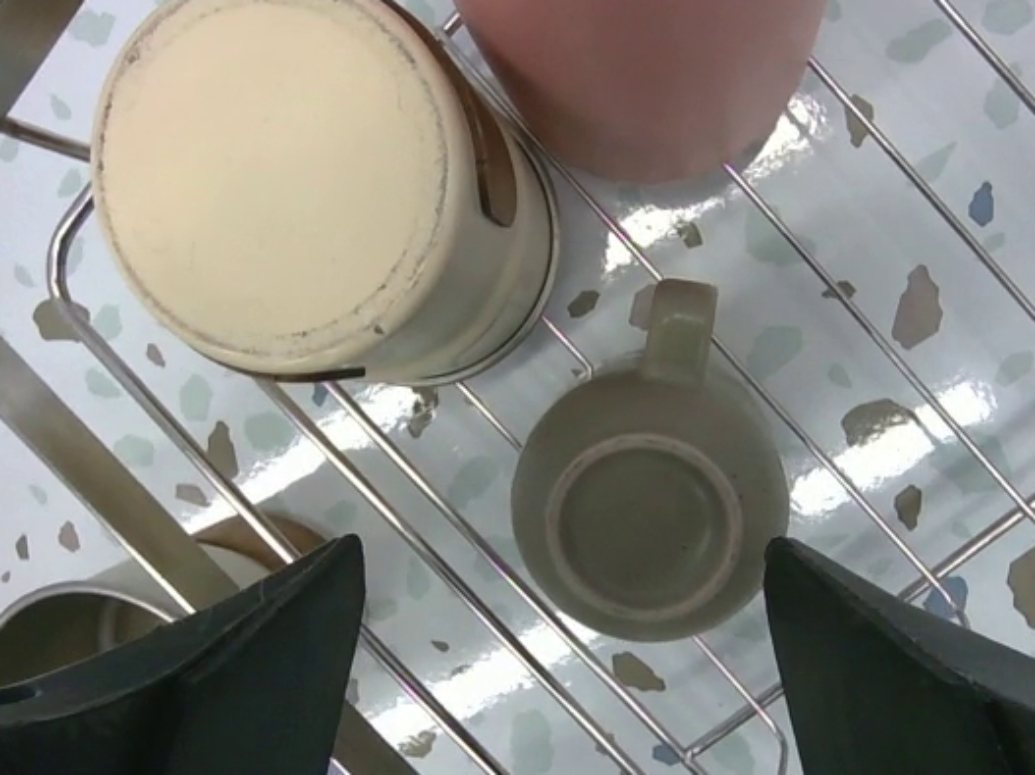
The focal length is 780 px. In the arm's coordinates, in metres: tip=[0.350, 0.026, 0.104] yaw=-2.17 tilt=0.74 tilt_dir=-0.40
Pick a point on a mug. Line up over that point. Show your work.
Mug: at (651, 509)
Where the gripper would land: (572, 542)
Error right in the picture ≈ 0.015 m
Error up in the picture ≈ 0.008 m
Picture right, in the arm's axes = (cos(yaw), sin(yaw)) = (cos(-2.17), sin(-2.17)) = (-0.564, -0.826)
Picture up, in the arm's axes = (-sin(yaw), cos(yaw)) = (0.826, -0.564)
Move = error right × picture right + error up × picture up = 0.015 × (-0.564, -0.826) + 0.008 × (0.826, -0.564) = (-0.002, -0.017) m
New position = tip + move = (0.350, 0.026) + (-0.002, -0.017) = (0.348, 0.009) m
Distance to move = √((-0.002)² + (-0.017)²) = 0.017 m
Already lined up (within 0.02 m)? 0.017 < 0.02, so yes
